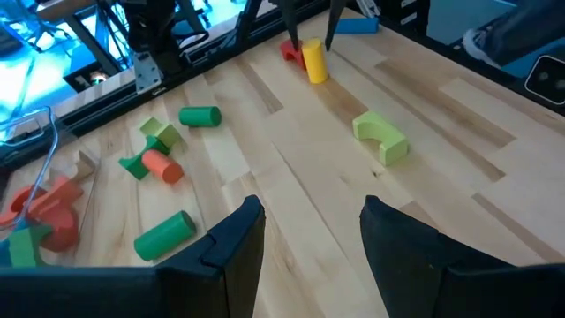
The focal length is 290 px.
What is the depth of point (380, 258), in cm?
8.8
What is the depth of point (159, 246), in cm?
31.3
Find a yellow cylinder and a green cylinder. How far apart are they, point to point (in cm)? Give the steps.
Yellow cylinder: pixel (312, 49), depth ~ 40.5 cm
Green cylinder: pixel (161, 238), depth ~ 31.3 cm
Gap in the image plane ~ 30.1 cm
Depth gap = 40.5 - 31.3 = 9.2 cm
Distance = sqrt(gap in the image plane**2 + depth gap**2) = sqrt(30.1**2 + 9.2**2) = 31.5 cm
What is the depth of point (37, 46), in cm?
331.4
